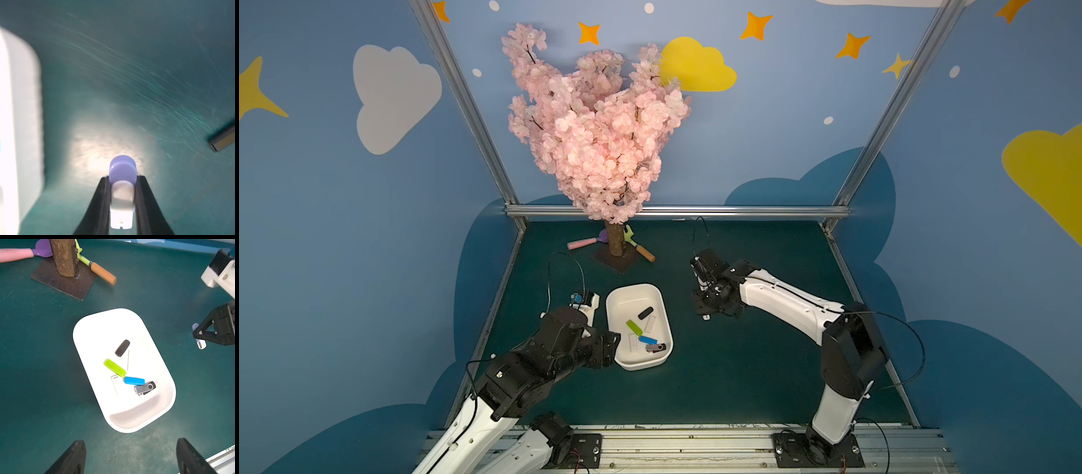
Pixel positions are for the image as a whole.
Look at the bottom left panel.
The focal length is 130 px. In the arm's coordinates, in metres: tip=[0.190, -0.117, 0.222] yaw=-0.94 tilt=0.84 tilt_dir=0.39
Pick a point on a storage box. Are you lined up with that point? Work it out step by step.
Storage box: pixel (76, 336)
Spot straight below the gripper: (110, 421)
Gap right in the picture ≈ -0.074 m
Gap up in the picture ≈ 0.146 m
Picture right, in the arm's axes = (cos(yaw), sin(yaw)) = (cos(-0.94), sin(-0.94)) = (0.590, -0.808)
Picture up, in the arm's axes = (-sin(yaw), cos(yaw)) = (0.808, 0.590)
Move = gap right · picture right + gap up · picture up = -0.074 · (0.590, -0.808) + 0.146 · (0.808, 0.590) = (0.074, 0.146) m
Target = tip + move = (0.190, -0.117) + (0.074, 0.146) = (0.264, 0.029) m
Distance to move = √(0.074² + 0.146²) = 0.164 m
Lined up (within 0.02 m)? 0.164 ≥ 0.02, so no
